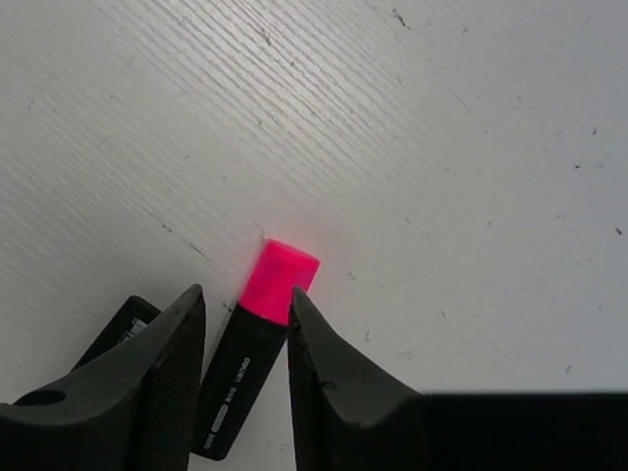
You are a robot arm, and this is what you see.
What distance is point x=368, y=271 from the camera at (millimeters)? around 262 mm
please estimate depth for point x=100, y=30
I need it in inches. around 8.8 in
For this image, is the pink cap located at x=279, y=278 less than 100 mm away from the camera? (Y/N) N
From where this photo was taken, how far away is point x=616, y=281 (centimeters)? around 28.8 cm
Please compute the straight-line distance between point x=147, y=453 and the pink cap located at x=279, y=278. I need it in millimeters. around 160 mm
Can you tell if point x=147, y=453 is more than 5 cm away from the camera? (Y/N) Y
